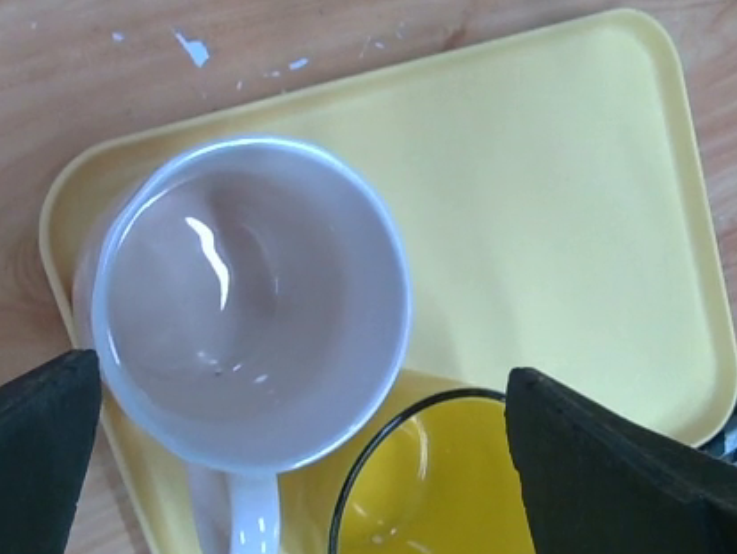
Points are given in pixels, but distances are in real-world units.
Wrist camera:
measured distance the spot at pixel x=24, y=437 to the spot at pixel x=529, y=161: 10.6 in
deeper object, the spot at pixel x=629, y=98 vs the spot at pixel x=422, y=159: The spot at pixel x=629, y=98
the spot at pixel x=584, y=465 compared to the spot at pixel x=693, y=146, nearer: The spot at pixel x=584, y=465
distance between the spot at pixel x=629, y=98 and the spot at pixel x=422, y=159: 4.8 in
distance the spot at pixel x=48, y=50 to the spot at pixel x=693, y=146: 11.9 in
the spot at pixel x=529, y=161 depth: 12.9 in
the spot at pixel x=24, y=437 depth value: 4.1 in
